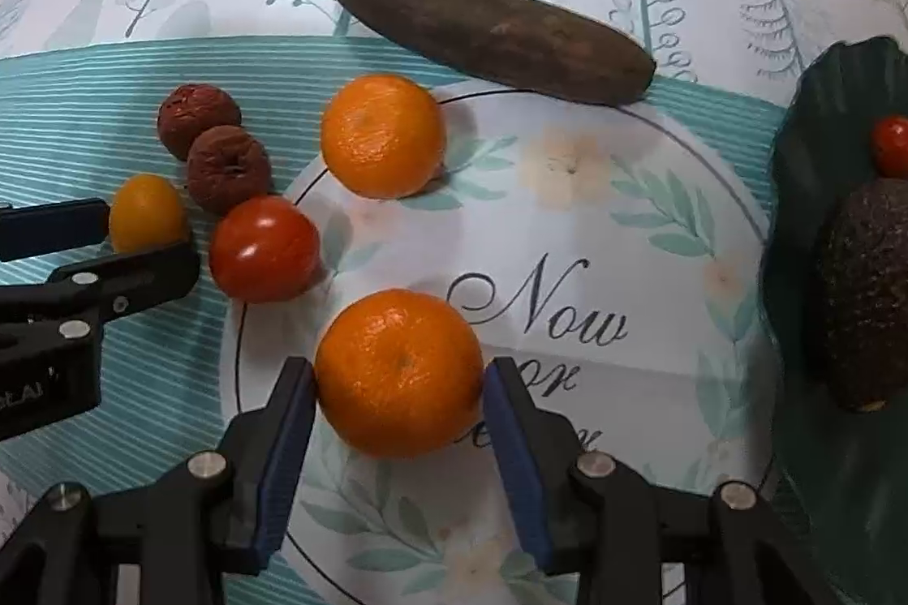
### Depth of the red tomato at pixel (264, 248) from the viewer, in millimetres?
142 millimetres.

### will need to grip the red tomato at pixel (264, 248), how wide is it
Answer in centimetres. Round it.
4 centimetres.

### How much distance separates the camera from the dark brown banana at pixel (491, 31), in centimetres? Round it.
15 centimetres.

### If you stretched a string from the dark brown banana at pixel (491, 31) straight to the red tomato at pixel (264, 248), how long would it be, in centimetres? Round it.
10 centimetres.

